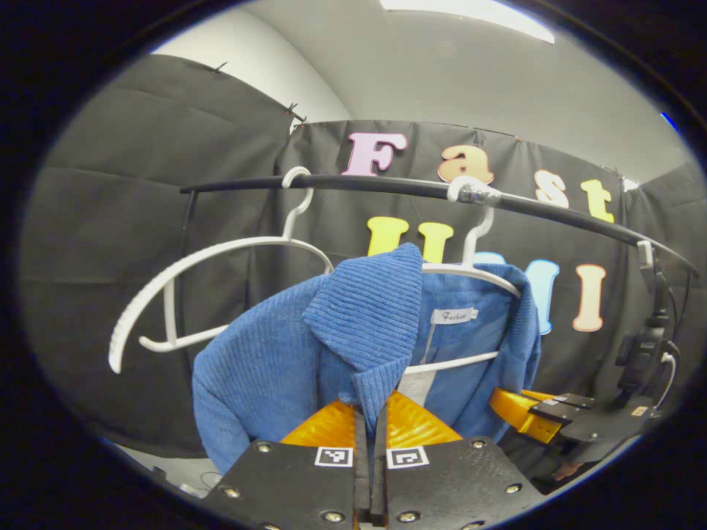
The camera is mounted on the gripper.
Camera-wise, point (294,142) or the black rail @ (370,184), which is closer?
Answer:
The black rail @ (370,184)
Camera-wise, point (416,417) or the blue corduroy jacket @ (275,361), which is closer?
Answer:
Point (416,417)
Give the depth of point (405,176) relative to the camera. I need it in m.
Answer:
About 0.950 m
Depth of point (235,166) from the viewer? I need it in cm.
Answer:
About 88.1 cm
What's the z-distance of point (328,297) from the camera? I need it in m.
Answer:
About 0.139 m
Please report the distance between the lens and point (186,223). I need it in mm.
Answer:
About 383 mm
